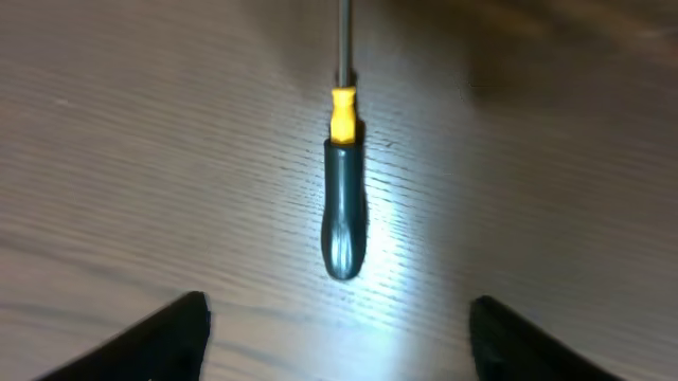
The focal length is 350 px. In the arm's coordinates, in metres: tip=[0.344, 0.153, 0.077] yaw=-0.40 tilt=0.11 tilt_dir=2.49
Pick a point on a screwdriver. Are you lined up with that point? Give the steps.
Screwdriver: pixel (344, 217)
Where the gripper would land: (356, 196)
Error right in the image ≈ -0.005 m
Error up in the image ≈ -0.011 m
Image right, in the arm's axes = (cos(yaw), sin(yaw)) = (cos(-0.40), sin(-0.40)) = (0.921, -0.389)
Image up, in the arm's axes = (-sin(yaw), cos(yaw)) = (0.389, 0.921)
Move = error right × image right + error up × image up = -0.005 × (0.921, -0.389) + (-0.011) × (0.389, 0.921) = (-0.009, -0.008) m
Target = tip + move = (0.344, 0.153) + (-0.009, -0.008) = (0.335, 0.145) m
Distance to move = √((-0.009)² + (-0.008)²) = 0.012 m
Lined up (within 0.02 m)? 0.012 < 0.02, so yes
